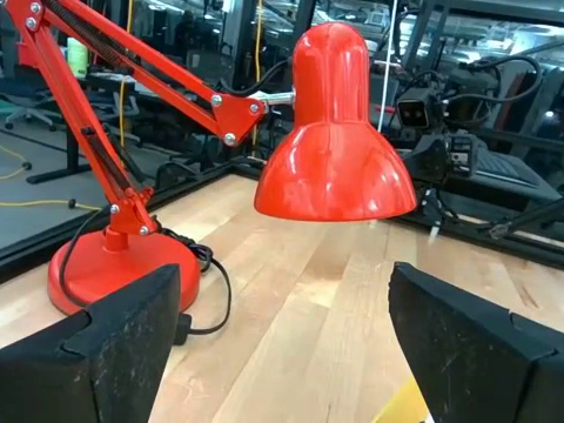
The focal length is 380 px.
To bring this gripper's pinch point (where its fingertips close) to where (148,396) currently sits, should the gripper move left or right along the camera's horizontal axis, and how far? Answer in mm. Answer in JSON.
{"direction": "left", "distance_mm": 31}

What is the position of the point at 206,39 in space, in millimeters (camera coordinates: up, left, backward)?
(1495, 664, -3267)

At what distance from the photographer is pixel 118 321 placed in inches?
2.65

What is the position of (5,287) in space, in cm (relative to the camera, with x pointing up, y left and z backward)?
(-7.1, 25.9, -33.3)

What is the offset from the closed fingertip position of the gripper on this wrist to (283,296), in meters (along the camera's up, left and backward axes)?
(-0.075, 0.000, -0.316)

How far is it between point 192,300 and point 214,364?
8.2 cm

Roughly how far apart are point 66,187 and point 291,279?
2802mm

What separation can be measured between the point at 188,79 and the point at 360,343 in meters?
0.293

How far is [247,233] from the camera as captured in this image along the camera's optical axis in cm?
56.2

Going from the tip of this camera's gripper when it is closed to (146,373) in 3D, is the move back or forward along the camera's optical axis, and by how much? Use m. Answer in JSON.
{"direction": "back", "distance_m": 0.032}

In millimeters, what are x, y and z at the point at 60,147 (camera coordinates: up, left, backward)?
(629, 2177, -3563)

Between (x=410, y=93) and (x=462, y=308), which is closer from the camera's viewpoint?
(x=462, y=308)

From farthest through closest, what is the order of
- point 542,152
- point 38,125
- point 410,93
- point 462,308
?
point 38,125 → point 542,152 → point 410,93 → point 462,308

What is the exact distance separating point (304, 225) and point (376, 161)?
379 millimetres

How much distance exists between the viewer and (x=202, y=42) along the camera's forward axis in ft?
10.722

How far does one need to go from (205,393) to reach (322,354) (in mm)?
119

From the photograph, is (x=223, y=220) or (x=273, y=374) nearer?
(x=273, y=374)

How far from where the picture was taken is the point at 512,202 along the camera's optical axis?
997mm

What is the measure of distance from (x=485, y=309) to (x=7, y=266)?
403 millimetres

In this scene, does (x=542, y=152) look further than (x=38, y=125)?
No

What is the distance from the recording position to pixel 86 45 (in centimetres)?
31.8

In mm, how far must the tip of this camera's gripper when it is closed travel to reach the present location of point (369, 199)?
158

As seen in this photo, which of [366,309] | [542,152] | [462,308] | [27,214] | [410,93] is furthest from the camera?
[542,152]

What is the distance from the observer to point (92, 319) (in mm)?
68

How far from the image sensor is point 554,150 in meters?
3.438

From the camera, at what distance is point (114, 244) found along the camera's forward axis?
381 millimetres

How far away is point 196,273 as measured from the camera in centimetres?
39.6
